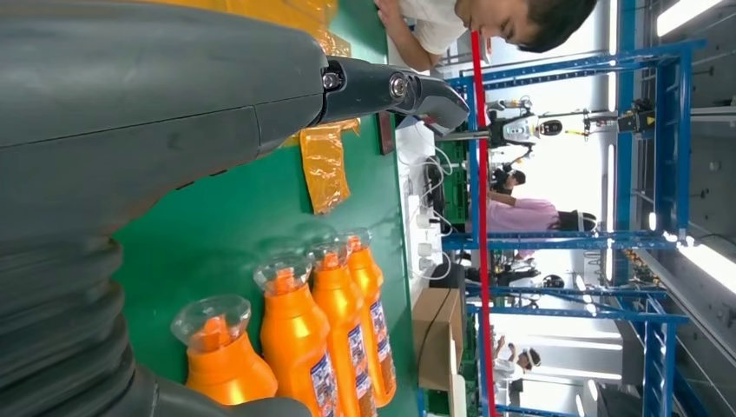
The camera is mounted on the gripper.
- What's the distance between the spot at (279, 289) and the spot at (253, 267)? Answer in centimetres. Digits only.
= 3.8
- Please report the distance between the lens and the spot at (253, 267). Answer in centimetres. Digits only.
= 38.3
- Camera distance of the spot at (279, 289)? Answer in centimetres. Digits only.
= 37.2
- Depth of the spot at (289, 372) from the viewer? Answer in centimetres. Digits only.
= 36.8
